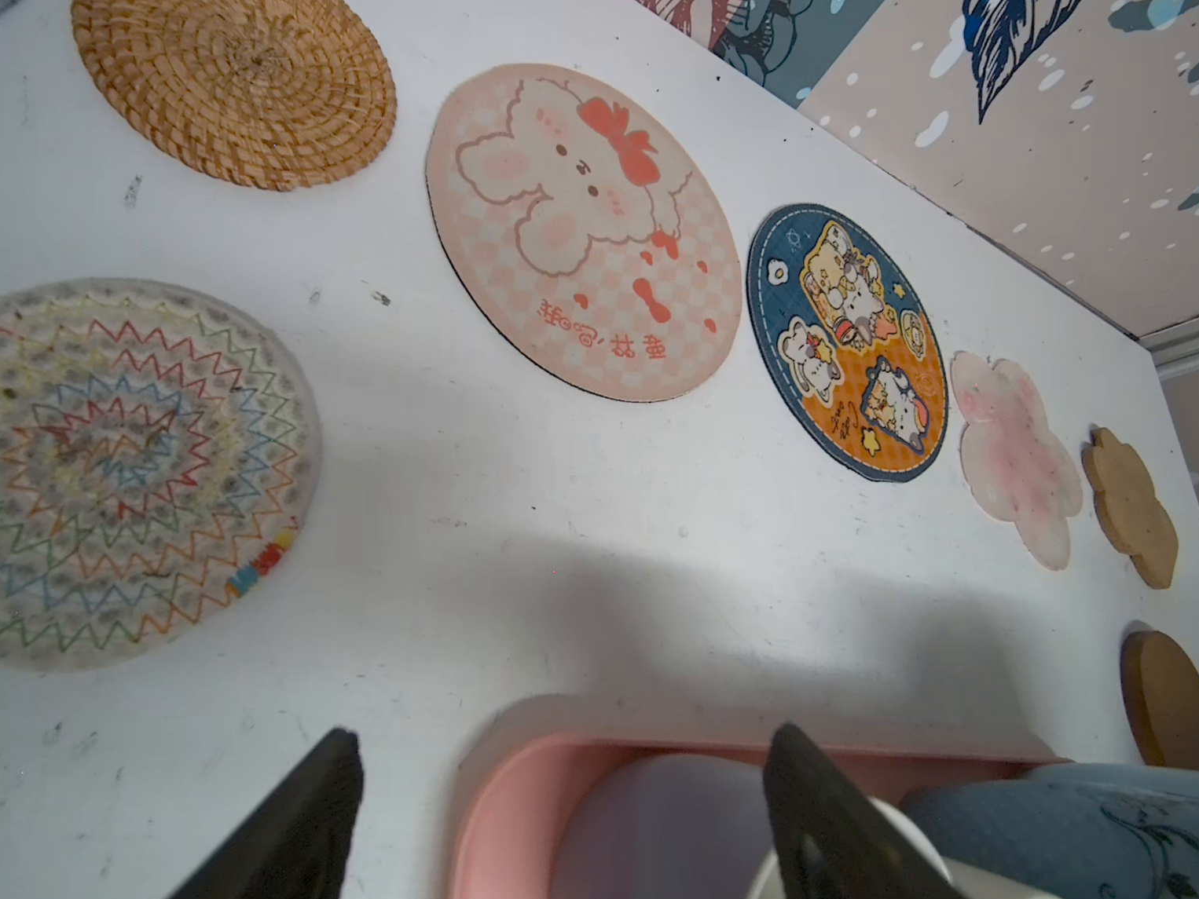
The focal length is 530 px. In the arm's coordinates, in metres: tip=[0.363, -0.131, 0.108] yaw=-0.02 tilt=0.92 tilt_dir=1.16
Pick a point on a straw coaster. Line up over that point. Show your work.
Straw coaster: pixel (246, 77)
Spot straight below the gripper: (428, 707)
Offset right in the picture ≈ -0.091 m
Offset up in the picture ≈ 0.209 m
Picture right, in the arm's axes = (cos(yaw), sin(yaw)) = (cos(-0.02), sin(-0.02)) = (1.000, -0.020)
Picture up, in the arm's axes = (-sin(yaw), cos(yaw)) = (0.020, 1.000)
Move = offset right × picture right + offset up × picture up = -0.091 × (1.000, -0.020) + 0.209 × (0.020, 1.000) = (-0.087, 0.211) m
Target = tip + move = (0.363, -0.131) + (-0.087, 0.211) = (0.276, 0.080) m
Distance to move = √((-0.087)² + 0.211²) = 0.228 m
Lined up before moving (within 0.02 m)? 0.228 ≥ 0.02, so no
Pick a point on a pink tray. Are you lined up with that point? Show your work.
Pink tray: pixel (524, 803)
Spot straight below the gripper: (428, 707)
Offset right in the picture ≈ 0.033 m
Offset up in the picture ≈ -0.028 m
Picture right, in the arm's axes = (cos(yaw), sin(yaw)) = (cos(-0.02), sin(-0.02)) = (1.000, -0.020)
Picture up, in the arm's axes = (-sin(yaw), cos(yaw)) = (0.020, 1.000)
Move = offset right × picture right + offset up × picture up = 0.033 × (1.000, -0.020) + (-0.028) × (0.020, 1.000) = (0.032, -0.029) m
Target = tip + move = (0.363, -0.131) + (0.032, -0.029) = (0.395, -0.160) m
Distance to move = √(0.032² + (-0.029)²) = 0.043 m
Lined up (within 0.02 m)? 0.043 ≥ 0.02, so no
